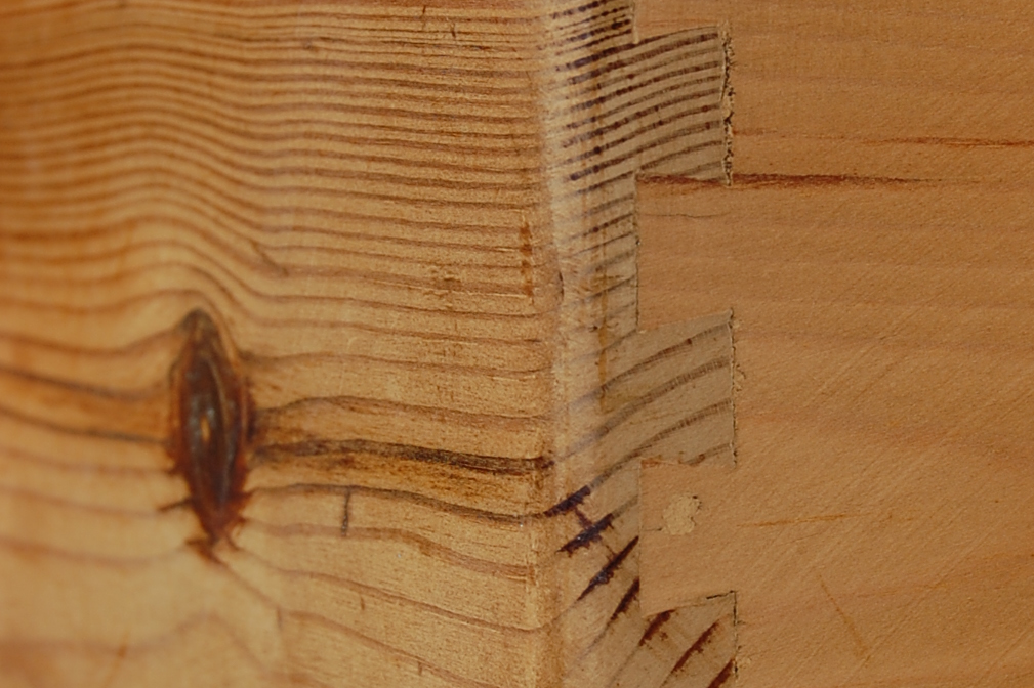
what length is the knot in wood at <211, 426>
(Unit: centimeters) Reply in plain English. The longest measurement of the knot in wood at <211, 426> is around 3 centimeters.
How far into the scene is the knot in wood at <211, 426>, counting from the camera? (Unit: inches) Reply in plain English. Relative to the camera, the knot in wood at <211, 426> sits at a depth of 18 inches.
